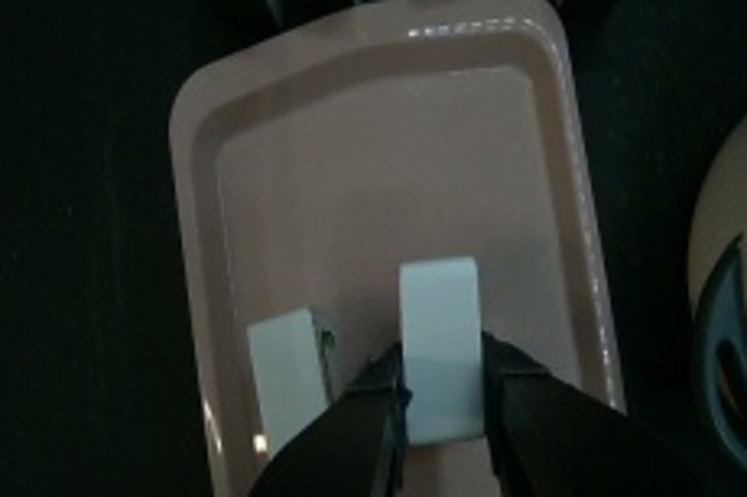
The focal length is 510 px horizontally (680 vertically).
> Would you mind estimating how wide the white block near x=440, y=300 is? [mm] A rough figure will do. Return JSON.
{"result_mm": 19}
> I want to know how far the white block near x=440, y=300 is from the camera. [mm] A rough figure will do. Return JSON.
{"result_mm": 129}
